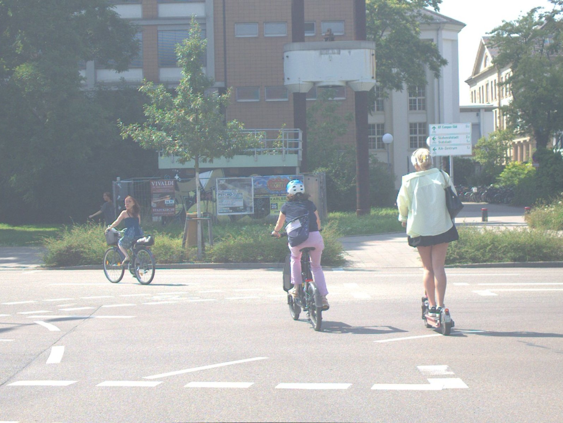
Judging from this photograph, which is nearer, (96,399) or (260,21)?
(96,399)

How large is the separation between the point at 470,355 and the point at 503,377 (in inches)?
48.1

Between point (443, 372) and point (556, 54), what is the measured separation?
60.8m

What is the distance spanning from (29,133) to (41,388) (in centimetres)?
3391

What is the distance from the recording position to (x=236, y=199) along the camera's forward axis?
39.8m

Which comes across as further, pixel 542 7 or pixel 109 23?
pixel 542 7

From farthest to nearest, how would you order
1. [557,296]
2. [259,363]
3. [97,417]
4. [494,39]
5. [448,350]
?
[494,39] > [557,296] > [448,350] > [259,363] > [97,417]

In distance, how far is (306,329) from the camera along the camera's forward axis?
43.5ft

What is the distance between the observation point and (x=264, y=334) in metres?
12.8

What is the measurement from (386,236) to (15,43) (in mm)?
16095

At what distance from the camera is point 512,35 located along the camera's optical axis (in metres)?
67.5

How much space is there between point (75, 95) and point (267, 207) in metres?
8.45

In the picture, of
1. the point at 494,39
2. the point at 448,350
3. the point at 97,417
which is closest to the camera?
the point at 97,417

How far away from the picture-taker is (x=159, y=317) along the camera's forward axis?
1521cm

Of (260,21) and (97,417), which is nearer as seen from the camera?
(97,417)

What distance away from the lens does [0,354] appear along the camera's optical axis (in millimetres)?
11220

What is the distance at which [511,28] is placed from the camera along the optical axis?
2640 inches

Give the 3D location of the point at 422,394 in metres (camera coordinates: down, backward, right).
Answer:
(1.28, -8.51, 0.99)

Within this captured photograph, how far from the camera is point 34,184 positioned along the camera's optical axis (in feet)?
167

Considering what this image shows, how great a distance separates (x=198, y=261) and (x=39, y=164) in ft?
64.3

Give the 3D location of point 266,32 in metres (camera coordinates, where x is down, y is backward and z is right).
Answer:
(-10.01, -68.09, -0.83)

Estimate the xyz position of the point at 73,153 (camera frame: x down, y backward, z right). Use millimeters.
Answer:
(-2284, -47774, -8251)

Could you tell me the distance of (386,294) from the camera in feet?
62.0
